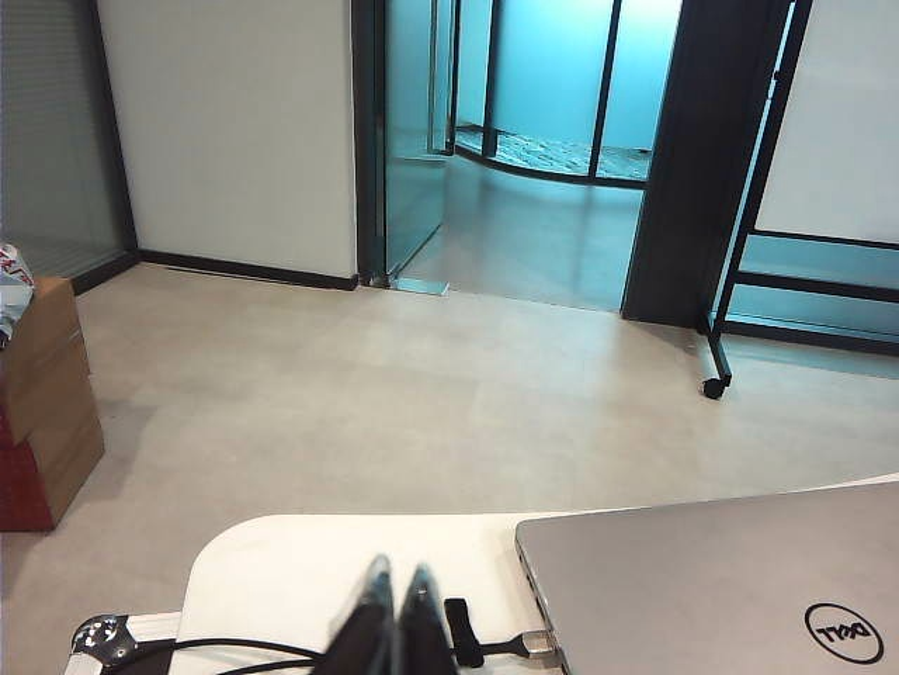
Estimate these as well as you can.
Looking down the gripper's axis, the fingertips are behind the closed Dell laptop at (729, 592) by 20 cm.
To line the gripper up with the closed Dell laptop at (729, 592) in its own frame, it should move 17 cm to the right and 24 cm down.
